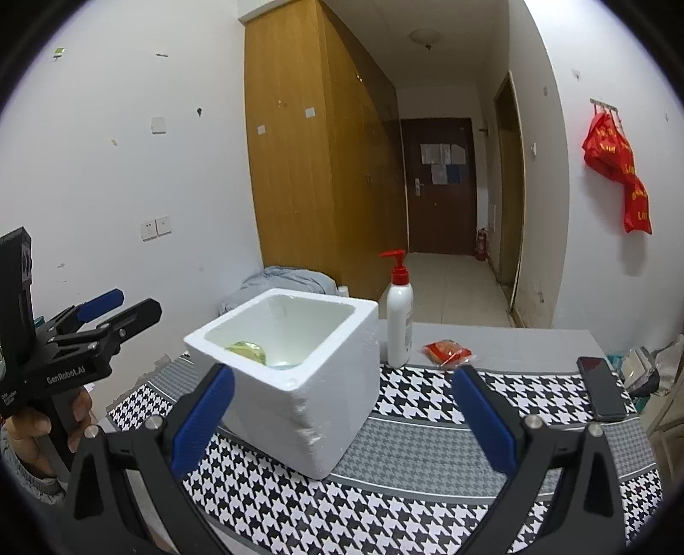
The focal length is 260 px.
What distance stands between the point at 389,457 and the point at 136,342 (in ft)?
3.943

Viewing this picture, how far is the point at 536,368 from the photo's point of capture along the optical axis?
0.359 metres

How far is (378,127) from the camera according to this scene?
7.122 ft

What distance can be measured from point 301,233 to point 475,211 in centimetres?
284.9

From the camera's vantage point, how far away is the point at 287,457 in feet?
0.815

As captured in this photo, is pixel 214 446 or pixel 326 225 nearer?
pixel 214 446

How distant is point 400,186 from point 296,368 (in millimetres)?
3413

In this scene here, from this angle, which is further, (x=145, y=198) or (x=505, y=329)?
(x=145, y=198)

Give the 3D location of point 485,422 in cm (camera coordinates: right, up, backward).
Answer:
(5.1, -4.7, -7.5)

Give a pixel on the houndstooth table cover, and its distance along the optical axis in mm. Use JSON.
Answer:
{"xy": [427, 503], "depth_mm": 202}

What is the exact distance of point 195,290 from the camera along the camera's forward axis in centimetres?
125.8

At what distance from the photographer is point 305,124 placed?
4.215ft

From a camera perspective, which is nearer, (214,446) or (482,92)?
(214,446)

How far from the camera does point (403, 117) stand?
3.116 m

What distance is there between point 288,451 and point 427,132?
3948 mm

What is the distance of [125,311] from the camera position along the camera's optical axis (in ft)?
0.428

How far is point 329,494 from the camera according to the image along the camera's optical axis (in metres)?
0.231

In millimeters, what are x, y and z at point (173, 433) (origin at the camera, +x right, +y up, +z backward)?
(-53, -45, -61)
